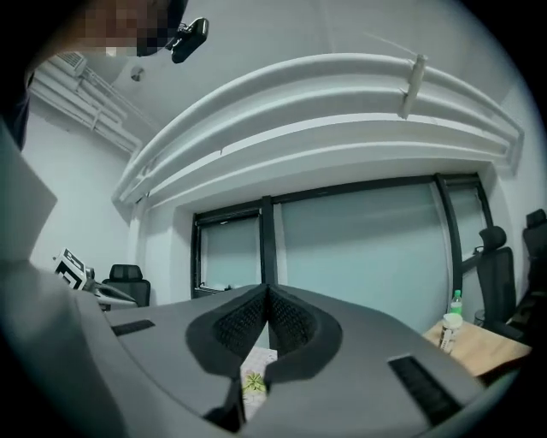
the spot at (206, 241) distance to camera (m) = 1.35
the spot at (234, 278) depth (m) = 1.14
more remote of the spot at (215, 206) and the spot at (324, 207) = spot at (215, 206)
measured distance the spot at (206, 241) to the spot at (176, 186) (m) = 0.68
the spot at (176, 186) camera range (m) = 1.15
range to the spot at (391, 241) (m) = 0.77
